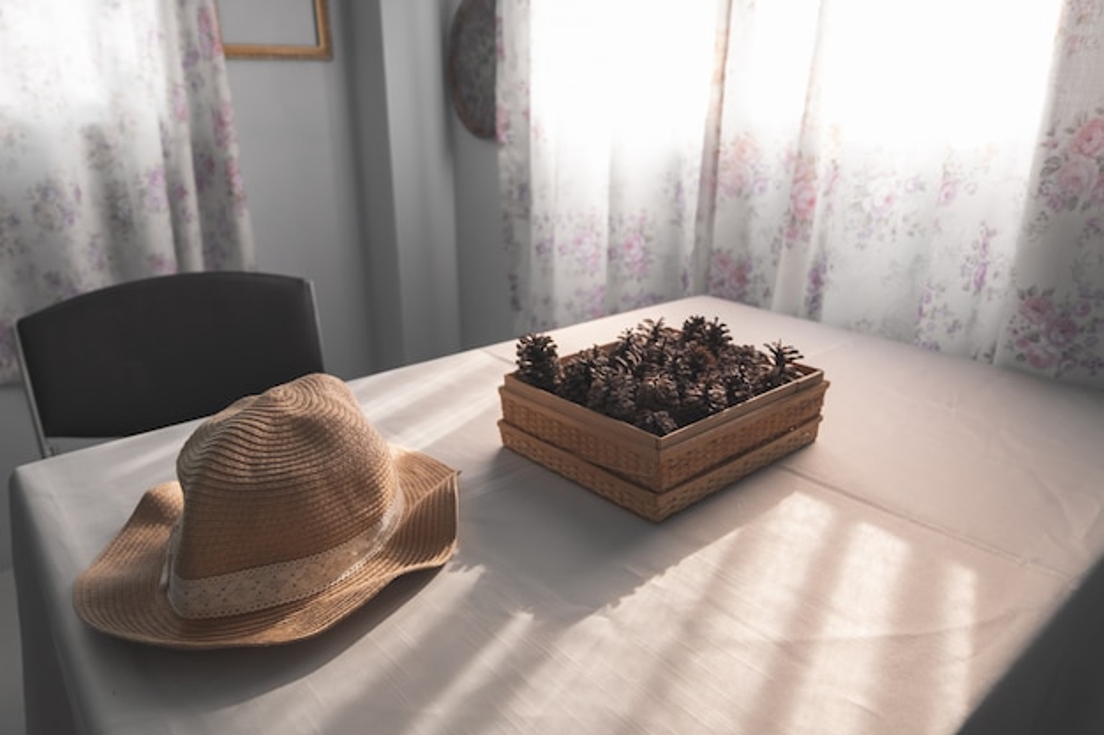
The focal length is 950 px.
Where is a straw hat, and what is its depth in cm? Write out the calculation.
Position in the image: (270, 526)
Endpoints: (76, 610), (432, 459)
Size in pixels = sqrt((432 - 76)^2 + (610 - 459)^2) = 387 px
Physical size: about 33.7 cm
Depth = focal length * physical size / size in pixels = 950 * 33.7 / 387 = 82.7 cm
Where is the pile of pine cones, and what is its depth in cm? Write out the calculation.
Position in the image: (658, 372)
Endpoints: (517, 376), (799, 372)
Size in pixels = sqrt((799 - 517)^2 + (376 - 372)^2) = 282 px
Physical size: about 31.7 cm
Depth = focal length * physical size / size in pixels = 950 * 31.7 / 282 = 106.8 cm
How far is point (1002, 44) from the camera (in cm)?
136.0
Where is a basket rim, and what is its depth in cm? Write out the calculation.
Position in the image: (644, 436)
Endpoints: (503, 397), (824, 379)
Size in pixels = sqrt((824 - 503)^2 + (397 - 379)^2) = 322 px
Physical size: about 34.4 cm
Depth = focal length * physical size / size in pixels = 950 * 34.4 / 322 = 101.5 cm
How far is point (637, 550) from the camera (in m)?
0.911
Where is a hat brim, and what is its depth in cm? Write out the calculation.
Position in the image: (154, 617)
Endpoints: (76, 607), (454, 529)
Size in pixels = sqrt((454 - 76)^2 + (607 - 529)^2) = 386 px
Physical size: about 34.7 cm
Depth = focal length * physical size / size in pixels = 950 * 34.7 / 386 = 85.4 cm
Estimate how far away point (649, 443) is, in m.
0.937
